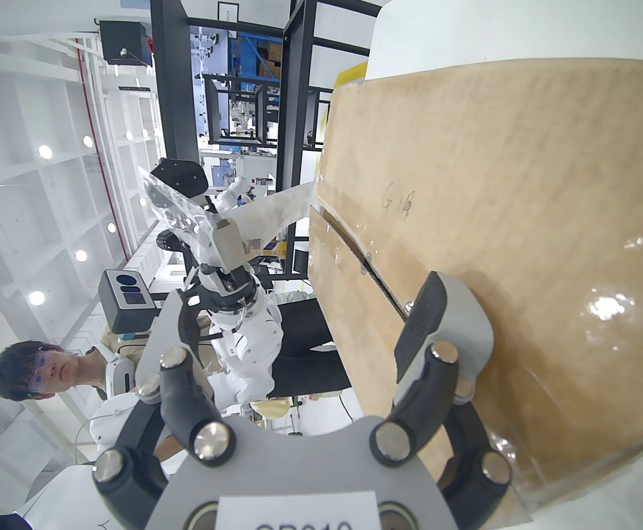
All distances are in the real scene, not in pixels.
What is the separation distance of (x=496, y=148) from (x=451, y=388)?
0.279 feet

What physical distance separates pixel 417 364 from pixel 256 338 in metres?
0.302

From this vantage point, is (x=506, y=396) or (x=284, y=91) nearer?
(x=506, y=396)

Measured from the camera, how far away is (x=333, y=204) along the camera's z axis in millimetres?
227

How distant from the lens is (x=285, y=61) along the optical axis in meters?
0.841

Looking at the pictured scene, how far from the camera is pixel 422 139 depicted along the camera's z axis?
12.0 centimetres

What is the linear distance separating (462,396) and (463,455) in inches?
0.62

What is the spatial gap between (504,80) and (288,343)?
0.811 meters

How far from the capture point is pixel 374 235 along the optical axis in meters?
0.163

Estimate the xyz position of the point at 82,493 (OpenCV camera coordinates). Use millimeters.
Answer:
(-348, 338, 312)

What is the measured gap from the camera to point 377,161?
0.528ft

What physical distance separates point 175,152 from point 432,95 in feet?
2.222

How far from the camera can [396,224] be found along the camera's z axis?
0.141 m

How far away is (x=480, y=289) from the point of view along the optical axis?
0.298 ft

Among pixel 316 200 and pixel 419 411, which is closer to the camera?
pixel 419 411

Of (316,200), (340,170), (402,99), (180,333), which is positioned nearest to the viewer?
(180,333)

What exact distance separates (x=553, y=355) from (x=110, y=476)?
0.123 metres

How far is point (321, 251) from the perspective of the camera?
10.45 inches

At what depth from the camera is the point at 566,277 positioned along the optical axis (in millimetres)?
71

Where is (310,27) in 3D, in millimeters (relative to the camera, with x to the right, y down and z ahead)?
(-21, -580, 561)

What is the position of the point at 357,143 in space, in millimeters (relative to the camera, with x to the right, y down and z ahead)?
(30, -92, 185)

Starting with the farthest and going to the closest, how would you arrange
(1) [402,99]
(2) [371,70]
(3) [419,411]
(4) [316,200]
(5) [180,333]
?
(2) [371,70]
(4) [316,200]
(1) [402,99]
(5) [180,333]
(3) [419,411]
